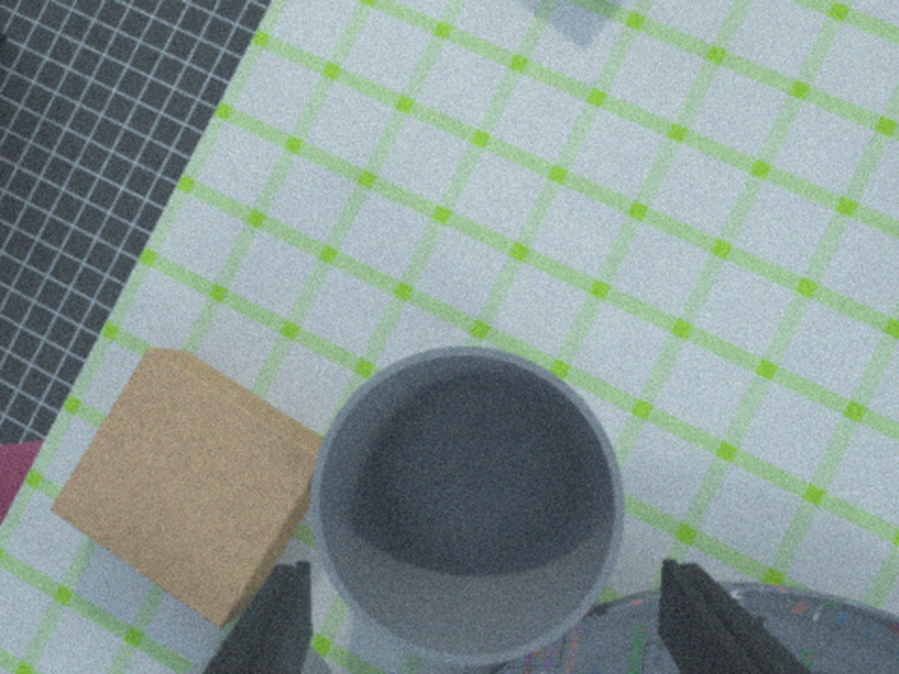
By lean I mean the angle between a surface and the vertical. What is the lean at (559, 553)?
8 degrees.

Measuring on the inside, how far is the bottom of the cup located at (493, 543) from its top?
61 mm.

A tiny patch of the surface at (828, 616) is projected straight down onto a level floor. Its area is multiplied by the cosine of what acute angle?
37 degrees.

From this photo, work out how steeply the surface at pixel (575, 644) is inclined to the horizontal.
30 degrees.

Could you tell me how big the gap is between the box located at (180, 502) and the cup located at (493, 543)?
9 mm.

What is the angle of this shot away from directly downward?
6 degrees.

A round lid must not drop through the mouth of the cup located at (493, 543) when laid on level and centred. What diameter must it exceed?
79 mm.

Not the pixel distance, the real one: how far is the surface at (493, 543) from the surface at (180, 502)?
109 mm.

